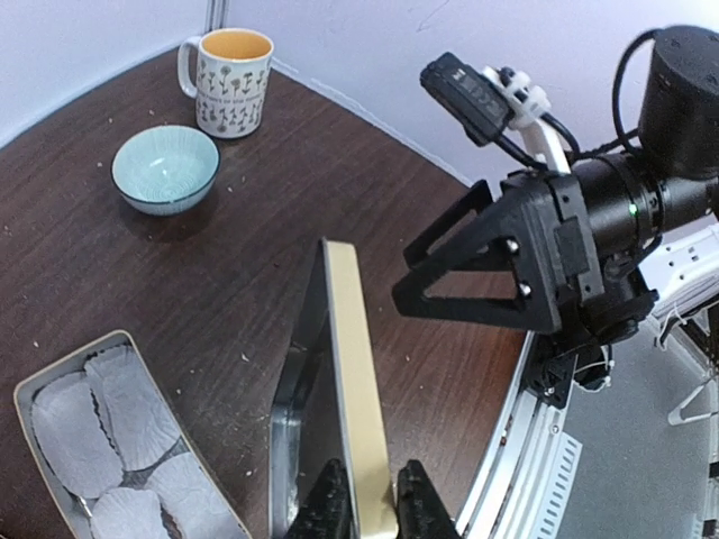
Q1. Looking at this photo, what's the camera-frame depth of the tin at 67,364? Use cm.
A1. 22.7

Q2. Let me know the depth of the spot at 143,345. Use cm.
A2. 29.2

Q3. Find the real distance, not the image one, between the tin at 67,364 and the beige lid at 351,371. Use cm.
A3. 26.8

